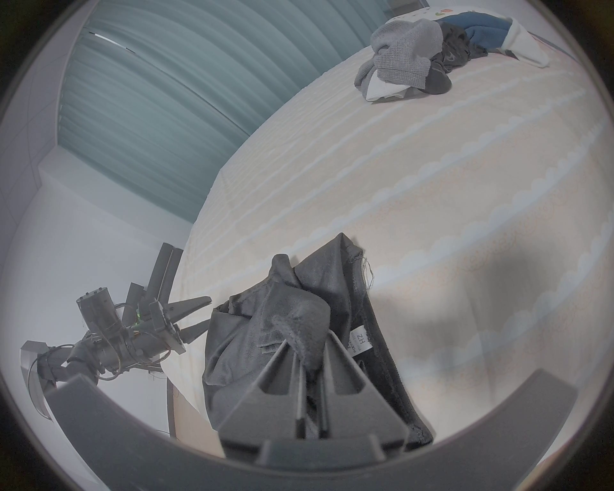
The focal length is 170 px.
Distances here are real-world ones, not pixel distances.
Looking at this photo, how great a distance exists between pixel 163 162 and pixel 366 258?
86.16 inches

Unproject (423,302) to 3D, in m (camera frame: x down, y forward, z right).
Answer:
(0.041, 0.103, 0.086)

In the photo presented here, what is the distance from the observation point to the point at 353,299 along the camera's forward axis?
0.134 meters

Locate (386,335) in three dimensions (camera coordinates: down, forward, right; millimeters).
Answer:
(68, 111, 61)

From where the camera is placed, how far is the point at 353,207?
0.595ft

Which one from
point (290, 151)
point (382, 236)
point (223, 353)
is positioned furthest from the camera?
point (290, 151)

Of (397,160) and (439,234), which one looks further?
(397,160)

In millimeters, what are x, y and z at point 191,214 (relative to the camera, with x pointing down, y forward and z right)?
(-458, 2040, -1641)

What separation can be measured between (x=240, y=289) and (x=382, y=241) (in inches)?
9.03

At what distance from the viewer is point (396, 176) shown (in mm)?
158

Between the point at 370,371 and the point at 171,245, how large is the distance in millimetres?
2589

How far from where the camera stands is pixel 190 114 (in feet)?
3.291

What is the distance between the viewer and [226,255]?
35.8 centimetres

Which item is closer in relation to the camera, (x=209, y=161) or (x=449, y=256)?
(x=449, y=256)

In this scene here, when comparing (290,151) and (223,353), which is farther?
(290,151)

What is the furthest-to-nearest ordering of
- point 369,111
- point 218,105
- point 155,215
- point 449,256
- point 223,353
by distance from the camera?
1. point 155,215
2. point 218,105
3. point 369,111
4. point 223,353
5. point 449,256

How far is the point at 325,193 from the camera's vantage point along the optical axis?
0.222 meters

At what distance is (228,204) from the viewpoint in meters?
0.529

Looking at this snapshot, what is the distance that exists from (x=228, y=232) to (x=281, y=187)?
0.198 m

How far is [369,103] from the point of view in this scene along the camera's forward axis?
0.248 meters

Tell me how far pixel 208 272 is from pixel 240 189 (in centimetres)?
27.5

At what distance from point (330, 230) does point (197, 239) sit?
696 millimetres

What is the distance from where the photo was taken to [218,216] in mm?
550
